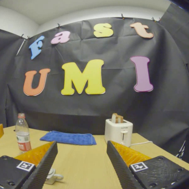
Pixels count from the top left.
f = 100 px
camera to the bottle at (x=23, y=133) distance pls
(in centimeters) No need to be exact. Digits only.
30
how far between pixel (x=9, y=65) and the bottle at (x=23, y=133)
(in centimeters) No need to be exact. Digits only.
108
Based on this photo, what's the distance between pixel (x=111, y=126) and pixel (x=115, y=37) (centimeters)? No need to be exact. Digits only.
82
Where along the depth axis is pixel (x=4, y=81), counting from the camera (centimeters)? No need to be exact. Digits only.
76
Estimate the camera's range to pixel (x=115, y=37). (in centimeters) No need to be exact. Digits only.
74
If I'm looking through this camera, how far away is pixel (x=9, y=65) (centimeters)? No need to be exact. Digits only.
81
